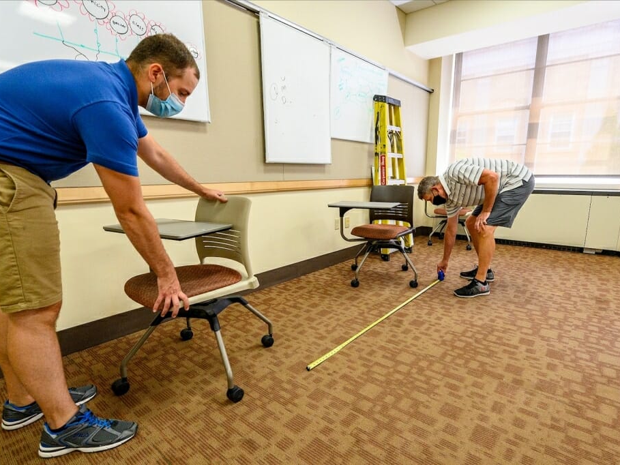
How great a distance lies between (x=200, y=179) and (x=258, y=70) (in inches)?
38.5

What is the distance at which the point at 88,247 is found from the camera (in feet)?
5.53

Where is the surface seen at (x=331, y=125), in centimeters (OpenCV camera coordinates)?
(20, -104, 313)

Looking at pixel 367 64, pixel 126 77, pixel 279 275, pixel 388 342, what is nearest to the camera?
pixel 126 77

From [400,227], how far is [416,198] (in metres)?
1.95

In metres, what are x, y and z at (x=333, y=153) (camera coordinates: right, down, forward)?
(0.23, -0.79, 3.26)

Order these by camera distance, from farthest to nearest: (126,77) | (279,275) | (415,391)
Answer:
(279,275), (415,391), (126,77)

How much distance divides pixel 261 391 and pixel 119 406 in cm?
59

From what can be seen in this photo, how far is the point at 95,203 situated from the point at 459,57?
5092 mm

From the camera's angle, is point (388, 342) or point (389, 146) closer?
point (388, 342)

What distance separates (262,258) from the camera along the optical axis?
8.59 ft

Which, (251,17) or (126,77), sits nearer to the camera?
(126,77)

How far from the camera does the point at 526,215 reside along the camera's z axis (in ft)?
13.6

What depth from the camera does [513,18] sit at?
3496mm

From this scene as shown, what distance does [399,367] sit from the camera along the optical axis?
5.24ft

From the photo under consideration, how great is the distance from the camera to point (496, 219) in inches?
100

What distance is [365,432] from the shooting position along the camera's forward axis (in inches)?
47.2

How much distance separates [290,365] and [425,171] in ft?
13.8

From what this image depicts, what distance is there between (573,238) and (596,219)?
30 centimetres

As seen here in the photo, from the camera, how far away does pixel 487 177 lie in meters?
2.36

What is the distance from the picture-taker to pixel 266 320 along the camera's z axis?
169cm

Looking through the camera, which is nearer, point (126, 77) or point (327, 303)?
point (126, 77)

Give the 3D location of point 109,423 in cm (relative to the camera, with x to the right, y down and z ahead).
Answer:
(-73, 70, 114)
